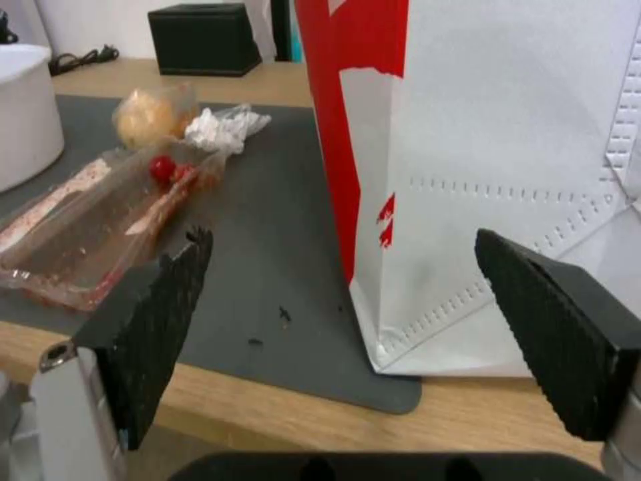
Tell me the distance between the camera and the point at 322,331. Give it in cm. Reply in plain English. In this image, the depth of the point at 322,331 is roughly 23.2 centimetres.
I need to know: is the point at 512,132 nearer the camera than the point at 138,361 is? (Y/N) N
The point at 228,348 vs the point at 316,23: is the first one nearer the camera? (Y/N) N
Find the distance between the point at 195,343 and the camera. Give it in cm. Reply in plain English. In camera coordinates, the point at 195,343 has a depth of 23.5 centimetres.
Find the distance between the point at 284,371 and the camera. Give it in cm. Reply in plain English. Measured from the camera, the point at 284,371 is 21.3 centimetres away.
Based on this photo, what's the distance between the point at 512,132 and the point at 322,331 in cm? Reply in plain English. Measured in 3D, the distance from the point at 512,132 to the point at 322,331 is 14.9 centimetres.
